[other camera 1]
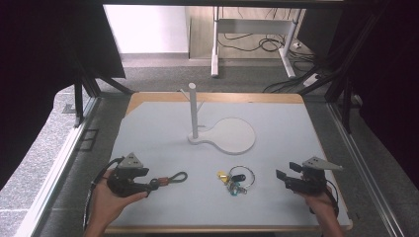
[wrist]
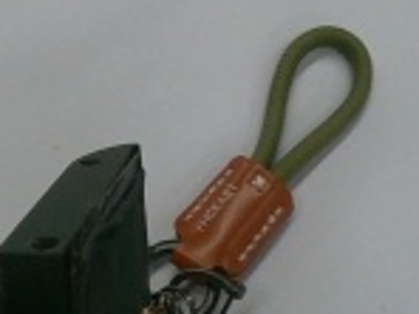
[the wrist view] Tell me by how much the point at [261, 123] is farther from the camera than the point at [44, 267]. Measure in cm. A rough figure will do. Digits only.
13
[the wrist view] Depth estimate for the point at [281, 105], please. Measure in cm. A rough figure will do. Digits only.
21
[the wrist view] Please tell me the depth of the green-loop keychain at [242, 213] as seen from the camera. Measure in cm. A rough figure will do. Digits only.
18
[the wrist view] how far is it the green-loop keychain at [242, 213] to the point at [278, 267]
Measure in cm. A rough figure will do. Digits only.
2
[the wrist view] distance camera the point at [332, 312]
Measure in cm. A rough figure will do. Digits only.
18
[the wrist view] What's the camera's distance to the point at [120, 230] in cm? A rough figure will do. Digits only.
10
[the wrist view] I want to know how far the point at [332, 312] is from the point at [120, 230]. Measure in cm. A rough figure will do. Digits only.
11
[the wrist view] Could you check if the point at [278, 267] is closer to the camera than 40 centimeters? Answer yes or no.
Yes
